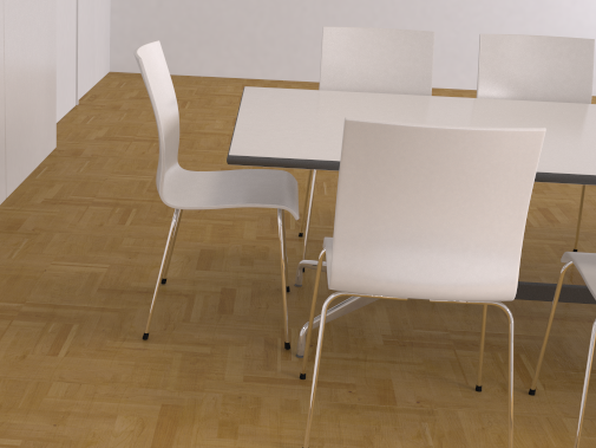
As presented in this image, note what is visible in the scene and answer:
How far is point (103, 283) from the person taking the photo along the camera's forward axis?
3959mm

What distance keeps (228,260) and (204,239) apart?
291mm

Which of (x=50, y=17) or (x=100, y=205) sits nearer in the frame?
(x=100, y=205)

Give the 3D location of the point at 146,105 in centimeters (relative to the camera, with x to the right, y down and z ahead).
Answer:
(-109, -85, 748)

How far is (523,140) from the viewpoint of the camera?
2.53m

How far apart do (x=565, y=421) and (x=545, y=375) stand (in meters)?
0.32

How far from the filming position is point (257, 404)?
309cm

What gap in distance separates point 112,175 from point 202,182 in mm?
1972

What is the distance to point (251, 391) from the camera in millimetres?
3164

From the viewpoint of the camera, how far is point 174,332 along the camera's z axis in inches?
140

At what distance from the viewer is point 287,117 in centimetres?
356

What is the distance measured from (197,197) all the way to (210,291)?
1.95 feet

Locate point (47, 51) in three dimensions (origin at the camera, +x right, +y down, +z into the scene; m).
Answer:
(-1.39, -0.96, 5.69)

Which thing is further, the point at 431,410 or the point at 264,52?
the point at 264,52

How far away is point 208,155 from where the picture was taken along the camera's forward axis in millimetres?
6101

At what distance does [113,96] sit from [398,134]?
5559mm

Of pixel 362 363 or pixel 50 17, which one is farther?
pixel 50 17

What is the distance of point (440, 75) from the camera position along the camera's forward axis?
29.3 ft

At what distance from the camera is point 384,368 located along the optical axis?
3405mm

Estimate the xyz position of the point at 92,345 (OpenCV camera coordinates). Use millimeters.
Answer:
(-674, 400, 3397)

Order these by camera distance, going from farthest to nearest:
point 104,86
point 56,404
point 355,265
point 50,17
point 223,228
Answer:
point 104,86 → point 50,17 → point 223,228 → point 56,404 → point 355,265

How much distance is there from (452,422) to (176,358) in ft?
2.91

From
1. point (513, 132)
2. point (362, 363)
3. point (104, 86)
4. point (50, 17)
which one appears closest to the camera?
point (513, 132)
